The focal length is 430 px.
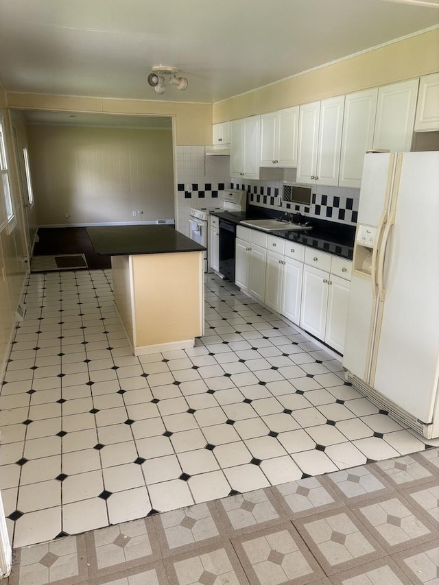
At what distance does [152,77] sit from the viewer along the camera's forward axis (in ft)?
13.3

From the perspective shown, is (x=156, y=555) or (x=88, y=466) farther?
(x=88, y=466)

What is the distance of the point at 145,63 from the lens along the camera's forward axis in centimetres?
387

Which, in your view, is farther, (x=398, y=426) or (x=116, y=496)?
(x=398, y=426)

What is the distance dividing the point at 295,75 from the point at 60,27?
7.67 ft

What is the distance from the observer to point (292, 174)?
506 cm

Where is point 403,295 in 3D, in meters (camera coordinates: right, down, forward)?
(1.13, 0.02, 2.62)

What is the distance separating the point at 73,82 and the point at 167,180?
237 inches

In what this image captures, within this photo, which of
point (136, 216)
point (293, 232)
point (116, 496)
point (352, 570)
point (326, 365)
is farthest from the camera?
point (136, 216)

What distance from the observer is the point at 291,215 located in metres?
5.05

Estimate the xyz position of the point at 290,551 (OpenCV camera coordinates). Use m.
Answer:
(0.31, 1.12, 1.84)

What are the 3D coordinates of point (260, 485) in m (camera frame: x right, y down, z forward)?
(0.22, 1.01, 2.22)

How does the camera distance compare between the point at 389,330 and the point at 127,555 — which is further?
the point at 389,330

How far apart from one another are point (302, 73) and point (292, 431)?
3390 mm

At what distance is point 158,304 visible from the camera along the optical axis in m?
3.71

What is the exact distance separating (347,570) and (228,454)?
34.5 inches

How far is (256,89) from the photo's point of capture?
16.6ft

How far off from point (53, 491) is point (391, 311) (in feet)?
7.25

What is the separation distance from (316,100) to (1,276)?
3252 millimetres

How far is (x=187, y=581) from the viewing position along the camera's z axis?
170 centimetres

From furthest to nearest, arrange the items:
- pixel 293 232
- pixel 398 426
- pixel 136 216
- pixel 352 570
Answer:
pixel 136 216 → pixel 293 232 → pixel 398 426 → pixel 352 570

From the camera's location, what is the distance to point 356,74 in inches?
138

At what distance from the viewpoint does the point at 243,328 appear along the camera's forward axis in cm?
429
